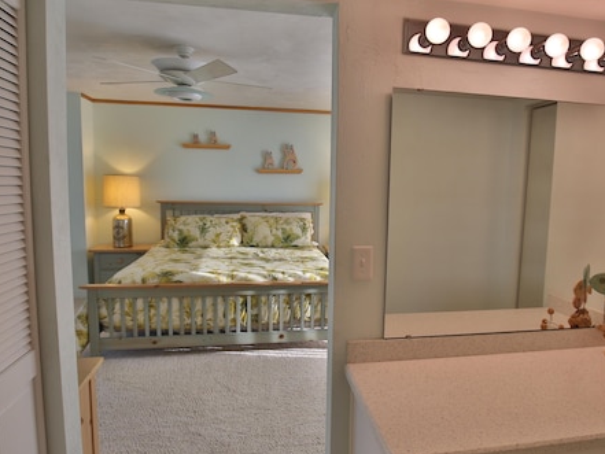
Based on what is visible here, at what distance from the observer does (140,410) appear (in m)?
2.71

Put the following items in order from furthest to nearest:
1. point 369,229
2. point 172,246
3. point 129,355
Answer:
point 172,246 → point 129,355 → point 369,229

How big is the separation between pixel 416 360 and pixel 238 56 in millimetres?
2408

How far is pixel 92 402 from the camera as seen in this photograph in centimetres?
194

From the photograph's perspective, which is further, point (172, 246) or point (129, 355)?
point (172, 246)

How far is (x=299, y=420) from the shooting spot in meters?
2.54

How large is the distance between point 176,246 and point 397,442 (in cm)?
399

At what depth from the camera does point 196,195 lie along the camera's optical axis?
5.15 metres

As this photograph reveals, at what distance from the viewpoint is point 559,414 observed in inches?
42.5

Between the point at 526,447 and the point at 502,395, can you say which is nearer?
the point at 526,447

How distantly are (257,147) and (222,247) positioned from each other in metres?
1.32

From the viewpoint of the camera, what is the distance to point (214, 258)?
4133 mm

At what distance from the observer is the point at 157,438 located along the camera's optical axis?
7.97 ft

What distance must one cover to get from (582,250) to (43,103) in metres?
2.04

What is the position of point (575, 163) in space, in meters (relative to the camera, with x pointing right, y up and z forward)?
(1.13, 0.26, 1.61)

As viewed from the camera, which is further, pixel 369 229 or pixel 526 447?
pixel 369 229

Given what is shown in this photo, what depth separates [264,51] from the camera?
2.83m

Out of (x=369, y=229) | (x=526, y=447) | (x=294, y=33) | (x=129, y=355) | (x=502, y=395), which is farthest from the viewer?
(x=129, y=355)

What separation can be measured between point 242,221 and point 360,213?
141 inches

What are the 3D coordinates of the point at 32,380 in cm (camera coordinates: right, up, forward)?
(-84, -49, 142)

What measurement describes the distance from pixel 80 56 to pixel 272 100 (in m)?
1.91

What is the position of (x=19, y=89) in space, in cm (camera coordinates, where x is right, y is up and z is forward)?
(-83, 41, 134)

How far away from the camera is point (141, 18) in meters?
2.35
